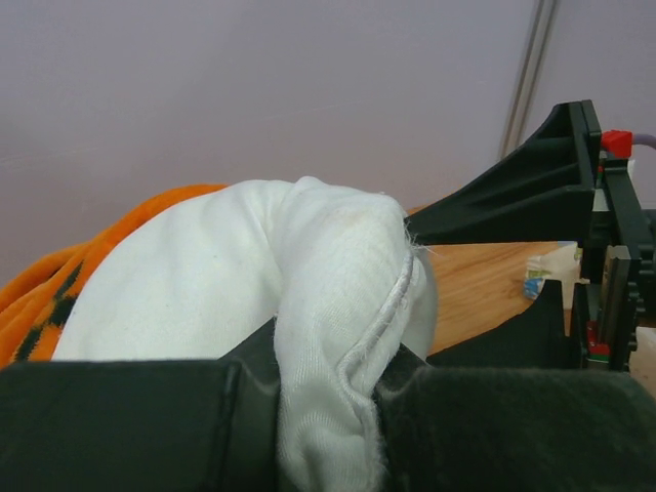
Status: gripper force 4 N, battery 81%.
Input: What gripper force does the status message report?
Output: 4 N
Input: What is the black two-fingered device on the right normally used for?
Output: It is used for gripping and picking up objects.
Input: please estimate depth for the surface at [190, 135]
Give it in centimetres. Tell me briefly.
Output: Around 55.6 centimeters.
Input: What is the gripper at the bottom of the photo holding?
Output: A white piece of cloth
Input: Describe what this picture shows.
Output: A white piece of cloth is pinched between dark gripper fingers, with orange fabric behind it, another black gripper at the right, and a wooden surface and pale wall in the background.
